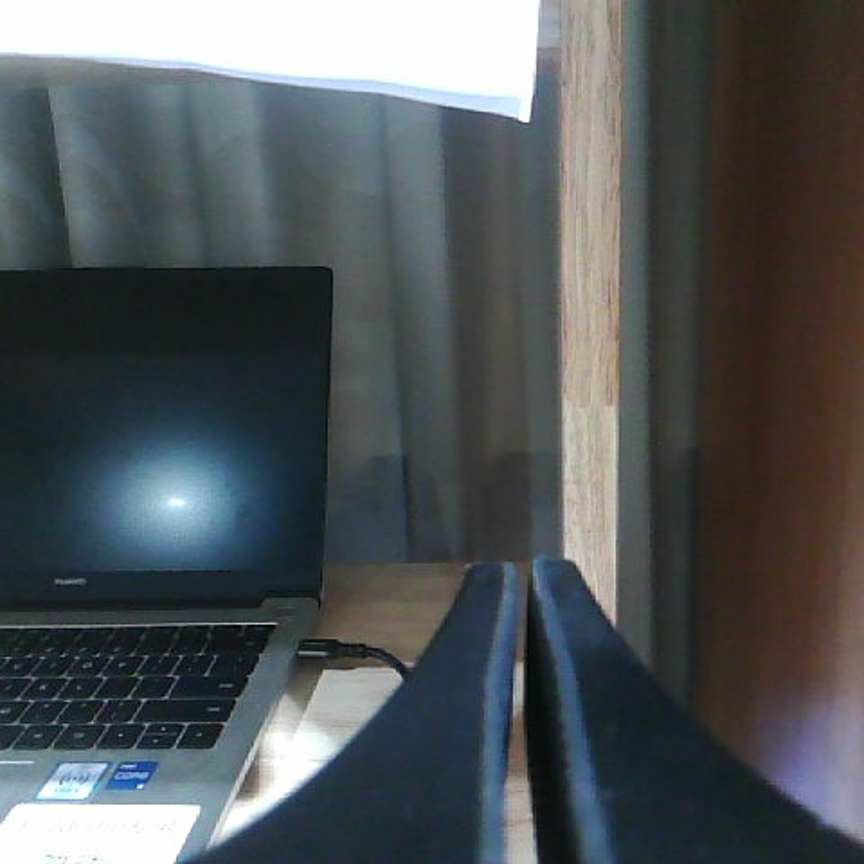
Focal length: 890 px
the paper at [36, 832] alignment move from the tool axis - left: 7 inches; down: 9 inches
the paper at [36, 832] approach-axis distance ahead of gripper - 7 inches
